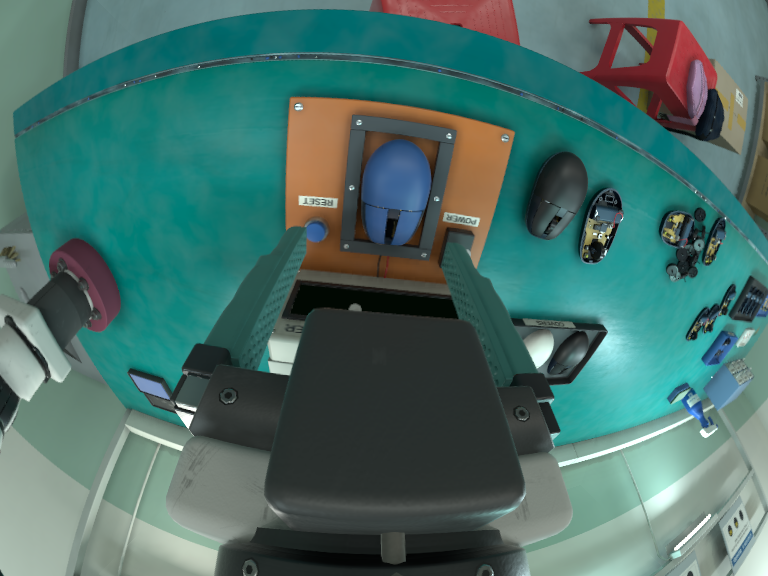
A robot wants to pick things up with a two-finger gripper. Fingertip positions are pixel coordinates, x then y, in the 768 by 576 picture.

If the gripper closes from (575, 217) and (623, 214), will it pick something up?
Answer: Yes

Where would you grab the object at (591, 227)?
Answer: [[576, 222], [620, 229]]

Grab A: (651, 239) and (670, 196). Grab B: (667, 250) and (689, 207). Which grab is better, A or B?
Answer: B

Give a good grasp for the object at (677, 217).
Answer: [[665, 250], [680, 202]]

